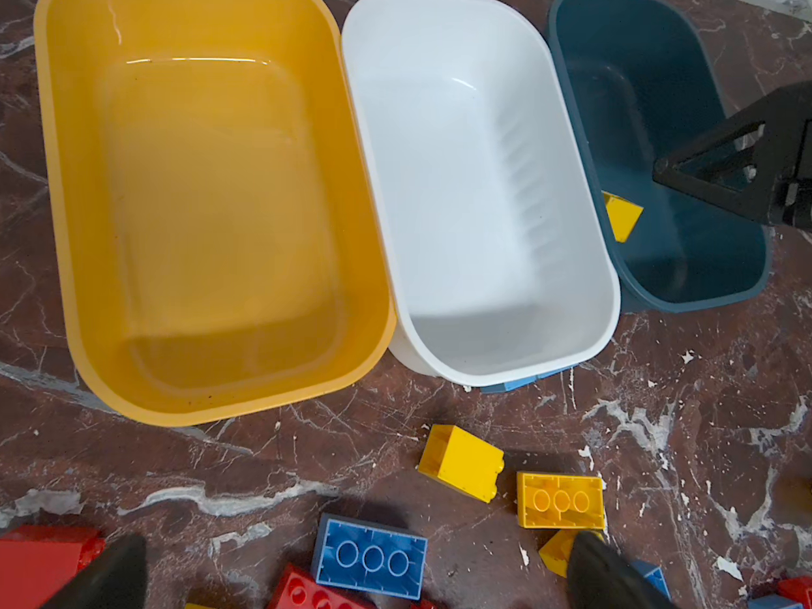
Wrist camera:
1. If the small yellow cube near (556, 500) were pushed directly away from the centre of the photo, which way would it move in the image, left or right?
right
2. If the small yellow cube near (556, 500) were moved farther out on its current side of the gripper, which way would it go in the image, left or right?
right
